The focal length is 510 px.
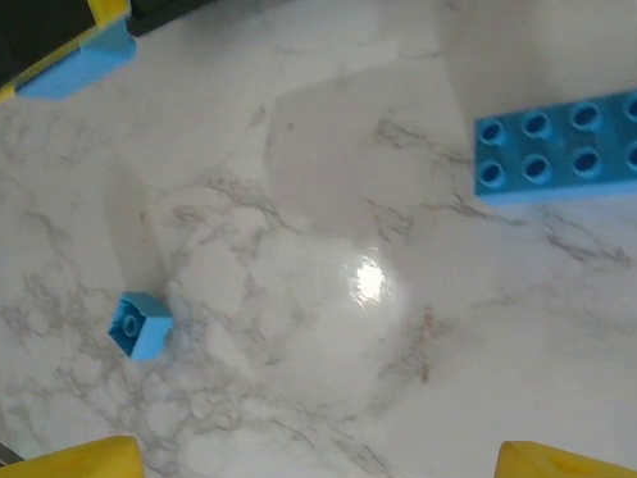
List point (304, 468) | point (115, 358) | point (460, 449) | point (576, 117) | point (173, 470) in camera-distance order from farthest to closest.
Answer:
point (115, 358), point (173, 470), point (304, 468), point (460, 449), point (576, 117)

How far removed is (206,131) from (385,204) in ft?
0.461

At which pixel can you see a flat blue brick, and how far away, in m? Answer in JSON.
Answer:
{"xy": [573, 141], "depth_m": 0.178}

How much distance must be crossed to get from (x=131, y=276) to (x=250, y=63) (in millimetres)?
165

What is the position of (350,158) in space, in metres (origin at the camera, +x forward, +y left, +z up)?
(0.256, -0.016, 0.040)

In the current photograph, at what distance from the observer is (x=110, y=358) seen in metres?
0.354

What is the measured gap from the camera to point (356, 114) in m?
0.257

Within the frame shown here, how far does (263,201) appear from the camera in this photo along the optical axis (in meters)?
0.287

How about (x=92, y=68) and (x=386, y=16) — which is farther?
(x=386, y=16)

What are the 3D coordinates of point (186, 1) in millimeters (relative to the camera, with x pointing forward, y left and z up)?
(299, 77, 137)

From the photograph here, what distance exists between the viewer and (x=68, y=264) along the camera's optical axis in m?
0.401

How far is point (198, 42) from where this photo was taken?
338 mm

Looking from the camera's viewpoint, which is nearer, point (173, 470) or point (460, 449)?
point (460, 449)

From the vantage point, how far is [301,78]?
0.281m

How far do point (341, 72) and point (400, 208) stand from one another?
3.22 inches

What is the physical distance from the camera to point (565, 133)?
0.180 m

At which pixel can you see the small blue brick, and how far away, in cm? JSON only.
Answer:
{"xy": [141, 326], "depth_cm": 30.4}

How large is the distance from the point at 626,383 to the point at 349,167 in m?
0.151

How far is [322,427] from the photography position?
24.5cm
